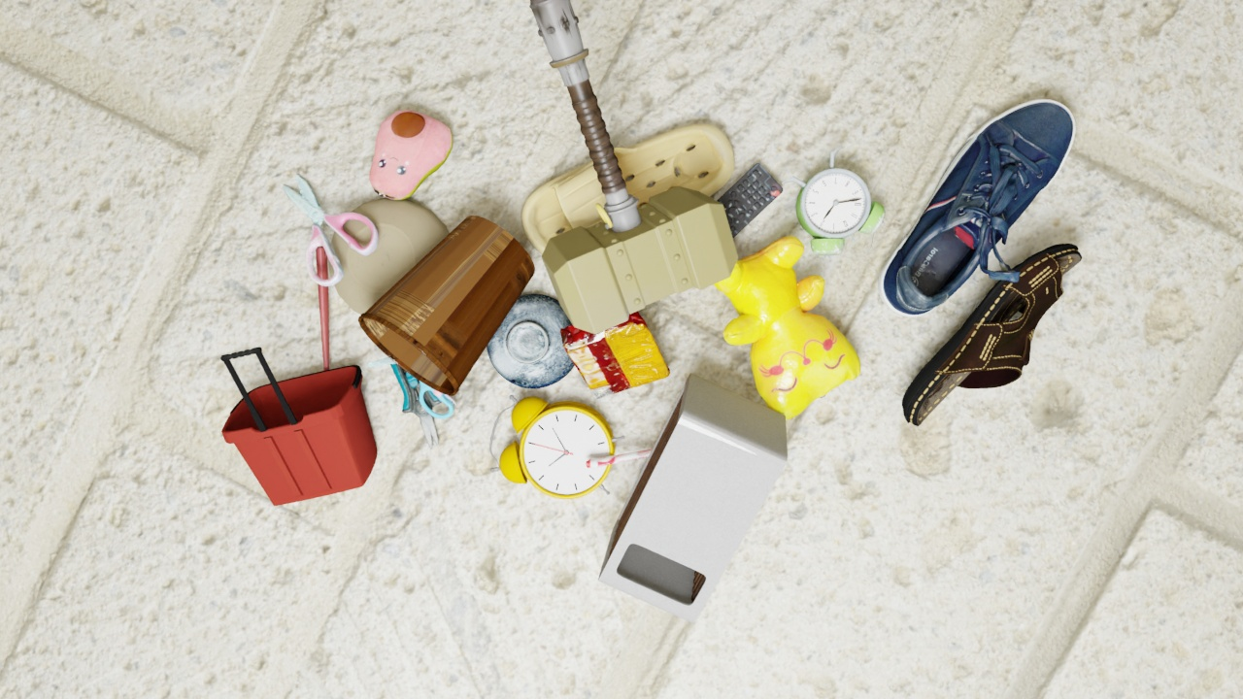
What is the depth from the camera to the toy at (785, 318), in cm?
101.7
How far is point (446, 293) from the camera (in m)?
0.927
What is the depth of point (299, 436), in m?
0.939
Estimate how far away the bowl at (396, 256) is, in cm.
104.8
